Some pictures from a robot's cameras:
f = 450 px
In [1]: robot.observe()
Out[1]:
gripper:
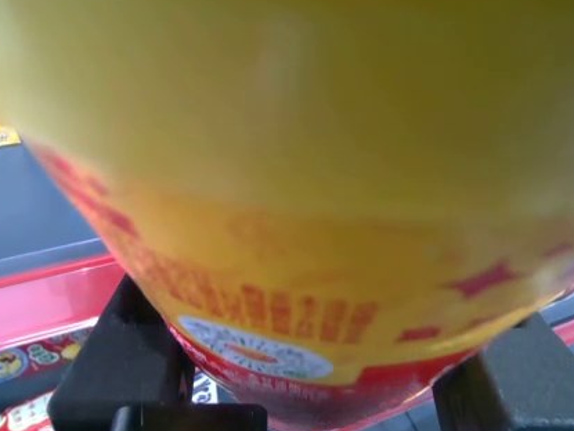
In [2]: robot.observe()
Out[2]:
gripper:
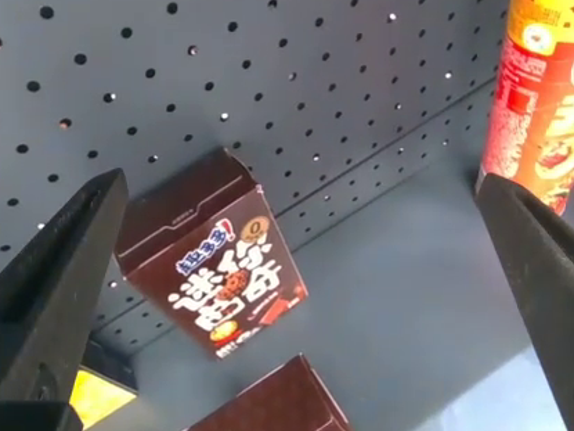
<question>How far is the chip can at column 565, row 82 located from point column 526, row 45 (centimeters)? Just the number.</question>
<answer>2.9</answer>
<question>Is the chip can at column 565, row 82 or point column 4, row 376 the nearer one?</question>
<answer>point column 4, row 376</answer>
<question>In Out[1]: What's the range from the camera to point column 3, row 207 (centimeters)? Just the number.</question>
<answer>26.1</answer>
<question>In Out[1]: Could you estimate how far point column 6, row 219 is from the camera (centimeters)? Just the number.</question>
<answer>25.4</answer>
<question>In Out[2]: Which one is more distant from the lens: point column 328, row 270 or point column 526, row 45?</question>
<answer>point column 328, row 270</answer>
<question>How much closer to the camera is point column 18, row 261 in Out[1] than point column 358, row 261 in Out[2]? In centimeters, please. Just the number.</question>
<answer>15.3</answer>
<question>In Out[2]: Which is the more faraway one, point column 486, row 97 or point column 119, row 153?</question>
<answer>point column 486, row 97</answer>
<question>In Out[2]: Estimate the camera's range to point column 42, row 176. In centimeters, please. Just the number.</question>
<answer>23.6</answer>
